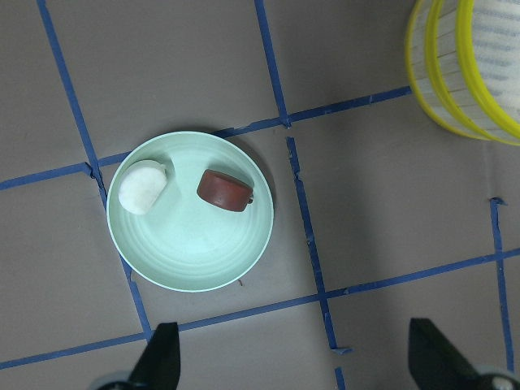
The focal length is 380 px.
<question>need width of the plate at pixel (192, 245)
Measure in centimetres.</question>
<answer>That'd be about 20 cm.</answer>
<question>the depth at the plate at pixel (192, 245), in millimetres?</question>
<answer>Close to 489 mm.</answer>
